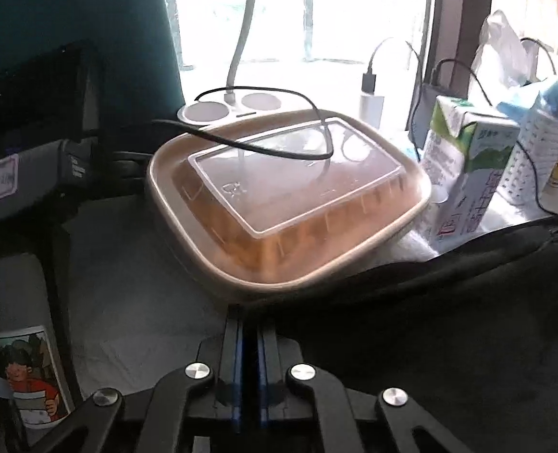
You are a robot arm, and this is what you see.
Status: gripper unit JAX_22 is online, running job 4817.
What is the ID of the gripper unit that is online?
The gripper unit's ID is JAX_22.
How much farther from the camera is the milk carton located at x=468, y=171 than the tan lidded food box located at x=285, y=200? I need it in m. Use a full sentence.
Subtracting the depth of the tan lidded food box located at x=285, y=200 from that of the milk carton located at x=468, y=171 gives 0.031 m.
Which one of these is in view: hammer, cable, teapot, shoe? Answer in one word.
Cable
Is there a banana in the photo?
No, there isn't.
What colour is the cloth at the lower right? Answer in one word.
Black
